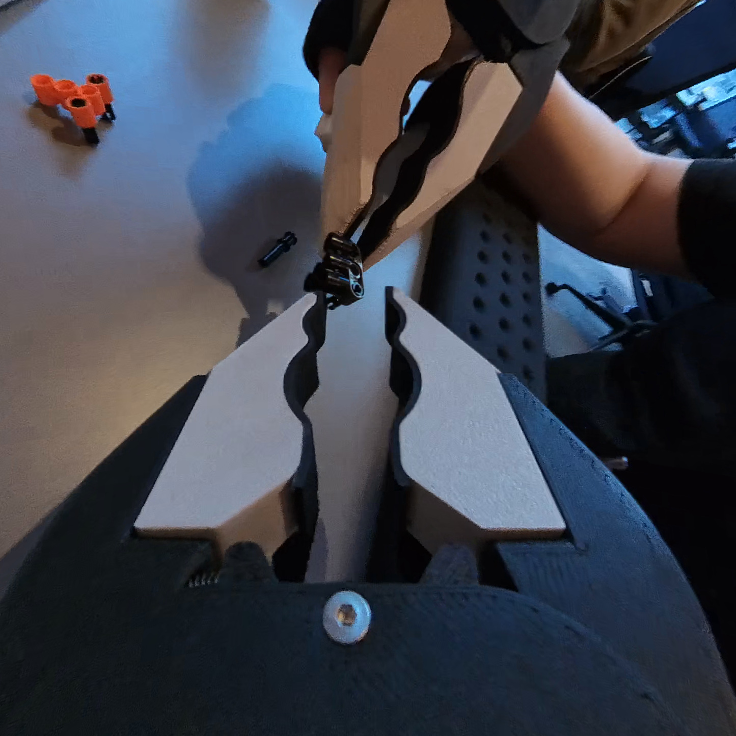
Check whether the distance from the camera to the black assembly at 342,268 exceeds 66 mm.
Yes.
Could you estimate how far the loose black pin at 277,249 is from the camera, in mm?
185 mm.
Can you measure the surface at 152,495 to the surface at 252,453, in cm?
1.7 cm.
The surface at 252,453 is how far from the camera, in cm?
7.8 cm.
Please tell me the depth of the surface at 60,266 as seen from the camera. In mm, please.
134 mm.
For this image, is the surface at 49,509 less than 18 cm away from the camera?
Yes.
